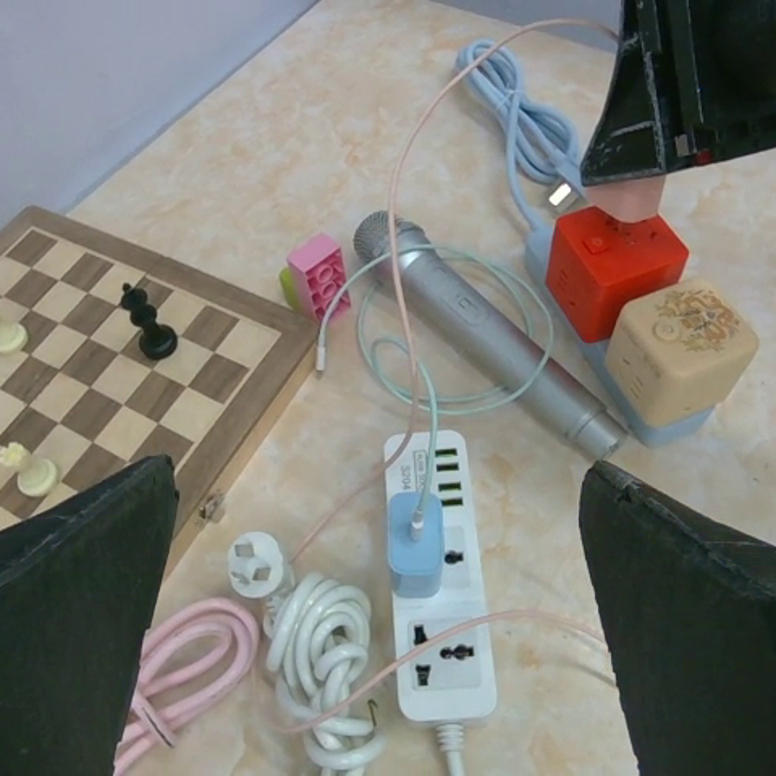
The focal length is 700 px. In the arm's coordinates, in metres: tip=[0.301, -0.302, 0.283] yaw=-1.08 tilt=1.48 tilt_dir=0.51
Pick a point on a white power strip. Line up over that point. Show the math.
White power strip: at (447, 679)
Going straight down, the gripper lands at: (425, 700)
Offset right in the picture ≈ 0.011 m
Offset up in the picture ≈ 0.009 m
Picture right, in the arm's axes = (cos(yaw), sin(yaw)) = (cos(-1.08), sin(-1.08)) = (0.471, -0.882)
Picture up, in the arm's axes = (-sin(yaw), cos(yaw)) = (0.882, 0.471)
Move = offset right * picture right + offset up * picture up = 0.011 * (0.471, -0.882) + 0.009 * (0.882, 0.471) = (0.013, -0.005) m
Target = tip + move = (0.301, -0.302) + (0.013, -0.005) = (0.314, -0.307) m
Distance to move = sqrt(0.013^2 + (-0.005)^2) = 0.014 m
Lined up before moving (within 0.02 m)? 0.014 < 0.02, so yes
